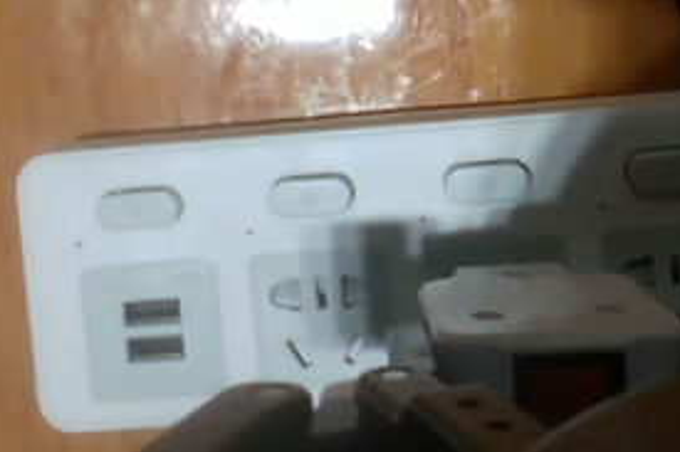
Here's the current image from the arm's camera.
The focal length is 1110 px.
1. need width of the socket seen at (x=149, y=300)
The socket seen at (x=149, y=300) is roughly 0.033 m across.
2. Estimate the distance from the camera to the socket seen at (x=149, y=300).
Along the camera's viewing axis, the socket seen at (x=149, y=300) is 0.274 m out.
